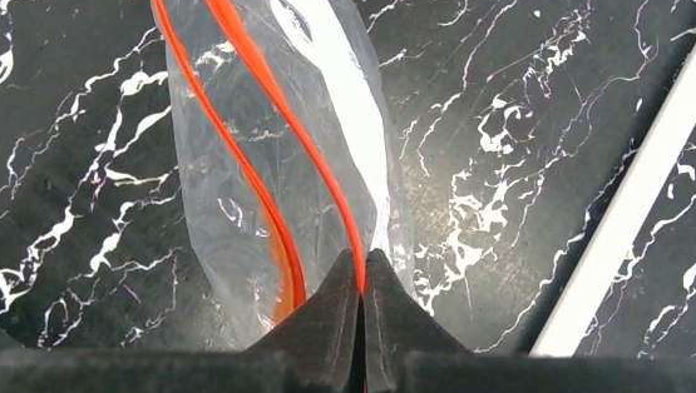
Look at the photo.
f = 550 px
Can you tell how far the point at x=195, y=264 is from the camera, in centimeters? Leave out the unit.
38.0
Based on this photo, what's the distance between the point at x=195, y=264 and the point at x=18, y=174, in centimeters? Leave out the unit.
13.5
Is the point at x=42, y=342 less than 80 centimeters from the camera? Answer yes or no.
Yes.
